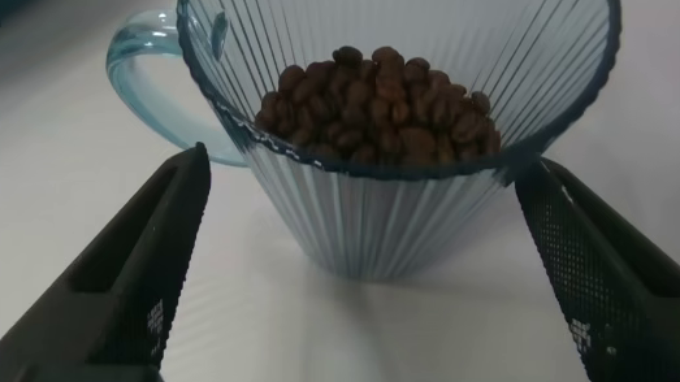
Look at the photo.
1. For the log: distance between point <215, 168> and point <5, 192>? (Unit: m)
0.093
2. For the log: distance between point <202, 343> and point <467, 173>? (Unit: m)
0.127
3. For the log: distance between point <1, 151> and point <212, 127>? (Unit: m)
0.099
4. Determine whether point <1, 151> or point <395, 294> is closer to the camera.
point <395, 294>
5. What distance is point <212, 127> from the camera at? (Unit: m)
0.193
